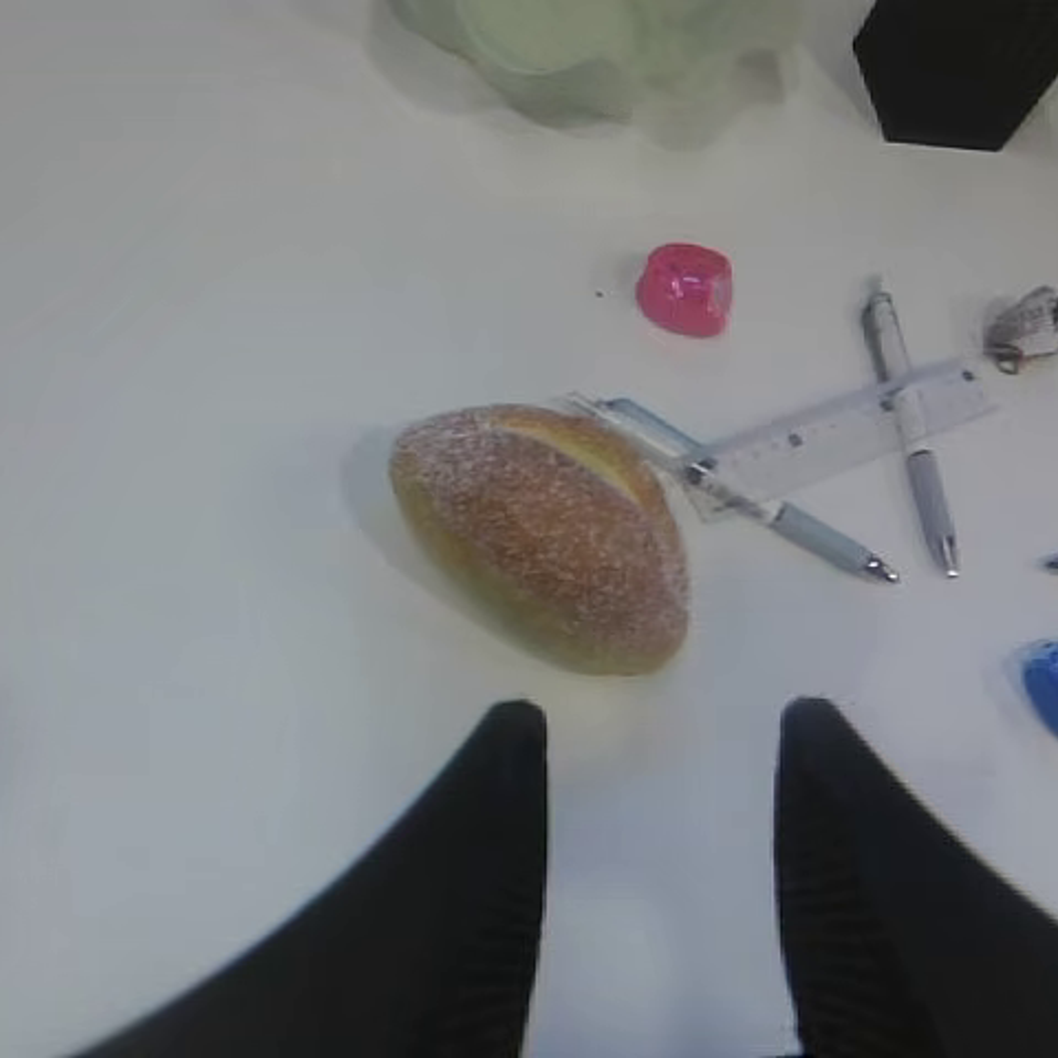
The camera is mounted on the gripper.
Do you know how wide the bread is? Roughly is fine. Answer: 7 centimetres
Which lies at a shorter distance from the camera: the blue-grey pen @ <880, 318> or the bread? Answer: The bread
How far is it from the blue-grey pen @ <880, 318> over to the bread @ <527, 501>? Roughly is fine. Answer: 23 centimetres
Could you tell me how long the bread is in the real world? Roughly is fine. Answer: 11 centimetres
